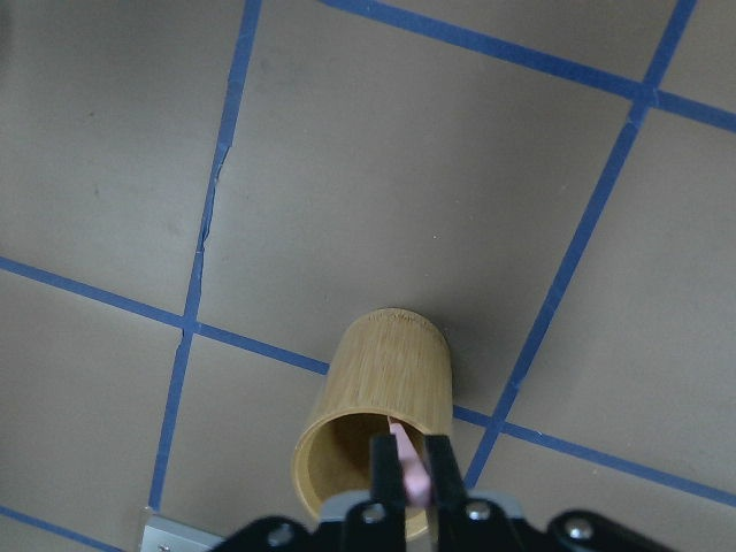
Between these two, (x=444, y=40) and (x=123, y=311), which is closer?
(x=444, y=40)

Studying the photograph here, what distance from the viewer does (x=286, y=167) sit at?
350 mm

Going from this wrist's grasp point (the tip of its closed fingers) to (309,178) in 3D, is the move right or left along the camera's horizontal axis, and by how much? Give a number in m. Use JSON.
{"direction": "left", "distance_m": 0.051}

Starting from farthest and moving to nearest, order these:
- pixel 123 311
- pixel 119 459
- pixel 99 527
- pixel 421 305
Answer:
pixel 99 527 > pixel 119 459 > pixel 123 311 > pixel 421 305

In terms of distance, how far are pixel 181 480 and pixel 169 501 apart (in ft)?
0.091

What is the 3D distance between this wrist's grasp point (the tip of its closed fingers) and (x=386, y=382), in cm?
11.4

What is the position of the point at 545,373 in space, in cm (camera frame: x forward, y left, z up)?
(37.2, -12.2, -6.8)

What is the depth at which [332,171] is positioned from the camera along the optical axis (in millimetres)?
347

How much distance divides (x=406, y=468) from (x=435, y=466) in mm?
16

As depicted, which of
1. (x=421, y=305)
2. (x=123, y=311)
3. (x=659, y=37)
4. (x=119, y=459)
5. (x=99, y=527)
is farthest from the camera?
(x=99, y=527)

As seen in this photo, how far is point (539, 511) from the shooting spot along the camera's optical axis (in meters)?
0.409

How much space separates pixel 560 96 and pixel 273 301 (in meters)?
0.230

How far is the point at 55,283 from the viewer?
15.80 inches

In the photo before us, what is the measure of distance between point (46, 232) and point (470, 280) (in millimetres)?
307

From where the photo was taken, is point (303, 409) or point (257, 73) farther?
point (303, 409)

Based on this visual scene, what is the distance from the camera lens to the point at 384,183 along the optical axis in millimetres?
345

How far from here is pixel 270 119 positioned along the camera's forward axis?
34.1 cm

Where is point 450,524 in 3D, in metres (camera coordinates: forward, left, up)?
(0.113, -0.017, -0.053)

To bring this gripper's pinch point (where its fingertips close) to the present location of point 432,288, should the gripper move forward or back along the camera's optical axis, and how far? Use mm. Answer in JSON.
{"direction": "forward", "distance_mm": 203}

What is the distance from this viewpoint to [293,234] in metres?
0.364

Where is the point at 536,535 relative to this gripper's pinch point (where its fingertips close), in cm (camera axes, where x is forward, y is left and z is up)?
(-4.8, -2.3, 0.3)

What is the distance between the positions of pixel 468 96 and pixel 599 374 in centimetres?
20.6

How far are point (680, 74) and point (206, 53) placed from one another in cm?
28.1

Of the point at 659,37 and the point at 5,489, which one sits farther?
the point at 5,489

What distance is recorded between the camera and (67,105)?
1.167 feet

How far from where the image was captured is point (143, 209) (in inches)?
14.68

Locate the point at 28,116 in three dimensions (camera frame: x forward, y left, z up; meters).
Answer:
(0.362, 0.233, 0.109)
